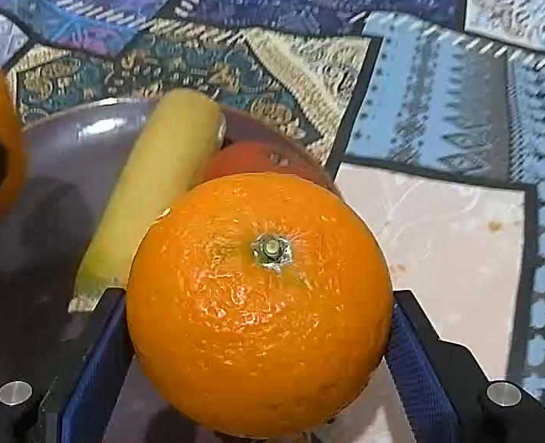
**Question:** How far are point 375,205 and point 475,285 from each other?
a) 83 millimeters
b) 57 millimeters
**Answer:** b) 57 millimeters

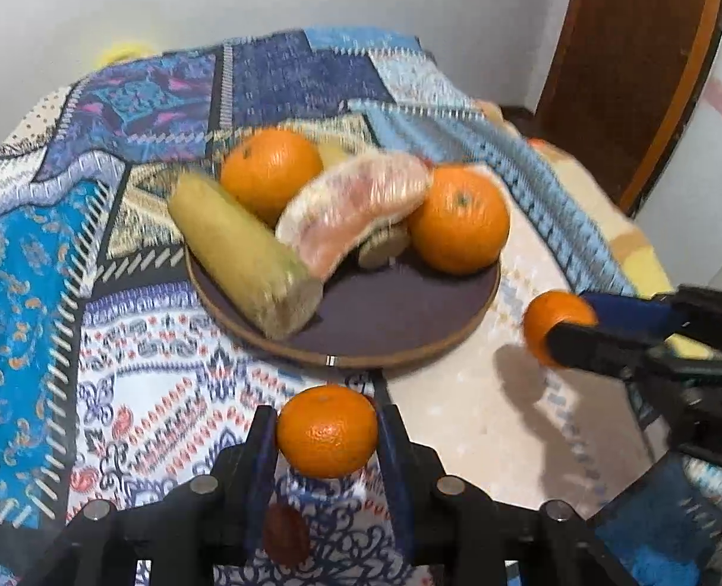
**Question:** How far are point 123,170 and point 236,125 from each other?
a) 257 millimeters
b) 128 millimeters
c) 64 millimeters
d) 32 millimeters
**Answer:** b) 128 millimeters

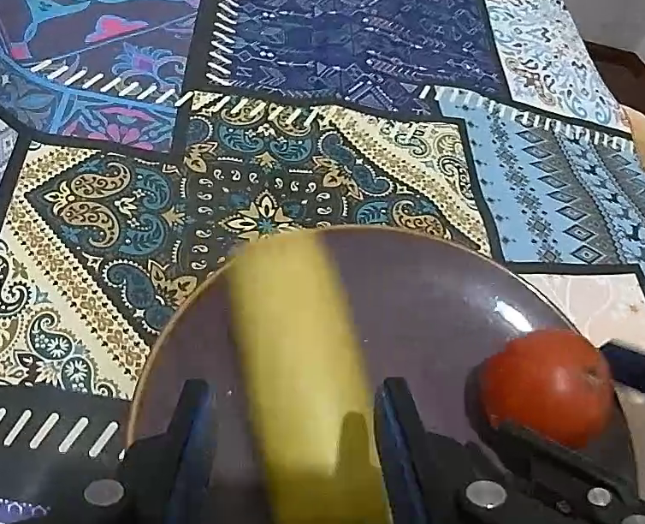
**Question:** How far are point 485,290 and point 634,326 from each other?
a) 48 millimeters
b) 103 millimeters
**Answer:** b) 103 millimeters

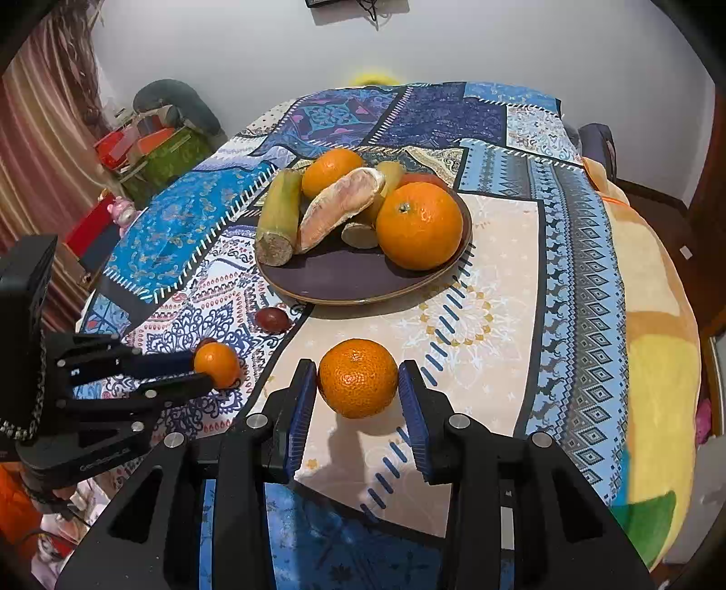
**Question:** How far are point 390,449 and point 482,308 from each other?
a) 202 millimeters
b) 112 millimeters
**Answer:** b) 112 millimeters

